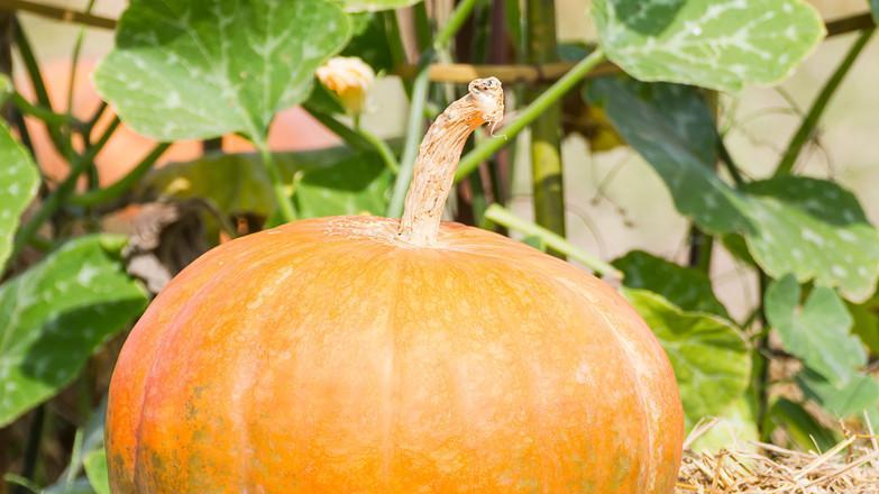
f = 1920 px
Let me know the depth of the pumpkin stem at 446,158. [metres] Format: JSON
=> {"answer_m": 1.041}
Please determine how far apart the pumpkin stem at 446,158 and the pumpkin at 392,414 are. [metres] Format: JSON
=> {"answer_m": 0.153}
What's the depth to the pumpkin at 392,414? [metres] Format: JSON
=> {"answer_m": 0.978}
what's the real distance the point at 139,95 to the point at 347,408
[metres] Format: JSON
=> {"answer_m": 0.330}
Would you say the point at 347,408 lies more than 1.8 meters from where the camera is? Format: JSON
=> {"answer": false}
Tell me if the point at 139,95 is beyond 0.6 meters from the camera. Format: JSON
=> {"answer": true}
